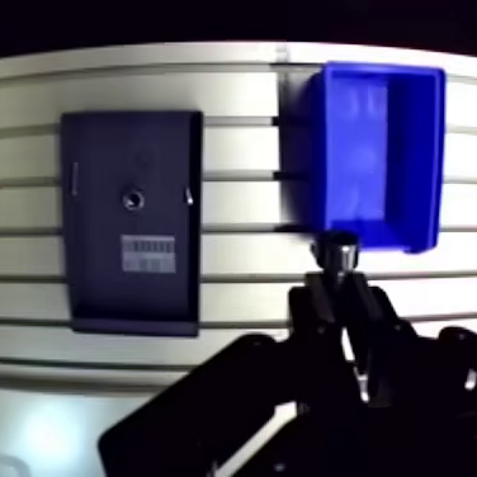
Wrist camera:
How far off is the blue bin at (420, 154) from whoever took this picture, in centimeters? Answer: roughly 40.2 centimeters
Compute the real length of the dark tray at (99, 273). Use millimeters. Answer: roughly 208 millimeters
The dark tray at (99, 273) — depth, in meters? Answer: roughly 0.456 meters
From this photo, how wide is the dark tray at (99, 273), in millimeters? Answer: roughly 128 millimeters
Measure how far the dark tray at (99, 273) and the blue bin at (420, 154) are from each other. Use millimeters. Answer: roughly 317 millimeters
